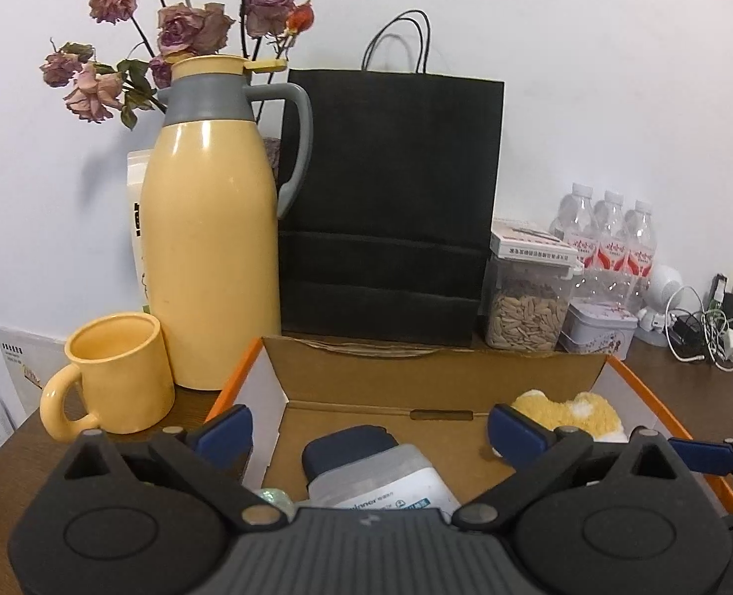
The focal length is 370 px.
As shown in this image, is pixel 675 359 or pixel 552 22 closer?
pixel 552 22

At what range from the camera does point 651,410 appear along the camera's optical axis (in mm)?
226

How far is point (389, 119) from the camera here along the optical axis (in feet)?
1.269

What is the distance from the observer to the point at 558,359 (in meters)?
0.300

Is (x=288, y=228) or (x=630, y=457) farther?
(x=288, y=228)

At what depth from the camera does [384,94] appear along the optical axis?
1.241 ft

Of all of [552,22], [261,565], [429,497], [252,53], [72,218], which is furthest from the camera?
[72,218]

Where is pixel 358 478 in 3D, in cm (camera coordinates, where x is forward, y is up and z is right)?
(16.3, -8.7, -0.4)

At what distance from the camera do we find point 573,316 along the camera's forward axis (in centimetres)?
44.7

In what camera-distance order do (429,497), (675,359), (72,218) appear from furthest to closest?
1. (72,218)
2. (675,359)
3. (429,497)

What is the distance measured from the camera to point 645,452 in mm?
71

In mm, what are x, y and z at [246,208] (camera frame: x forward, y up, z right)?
(301, 77, -103)

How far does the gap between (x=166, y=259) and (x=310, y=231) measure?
18.8cm

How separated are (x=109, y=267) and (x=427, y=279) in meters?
0.589

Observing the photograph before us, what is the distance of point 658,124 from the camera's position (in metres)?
0.429

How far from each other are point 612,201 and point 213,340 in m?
0.568

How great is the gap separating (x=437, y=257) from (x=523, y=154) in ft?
0.750

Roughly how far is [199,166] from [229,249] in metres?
0.077

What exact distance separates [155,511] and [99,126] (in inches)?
28.56

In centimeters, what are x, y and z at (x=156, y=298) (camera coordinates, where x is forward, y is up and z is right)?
(30.4, 0.1, -19.4)

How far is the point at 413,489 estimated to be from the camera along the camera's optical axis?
0.158 meters

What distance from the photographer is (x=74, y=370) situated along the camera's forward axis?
0.731 feet
